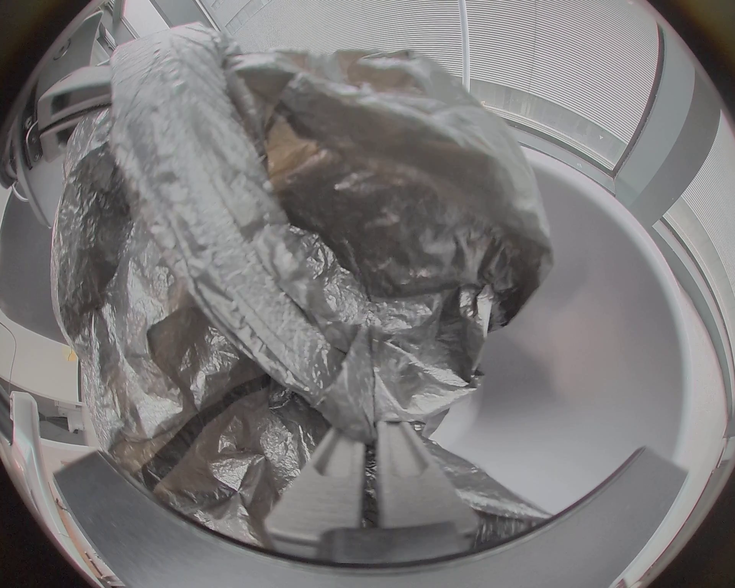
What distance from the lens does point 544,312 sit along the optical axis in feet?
0.72
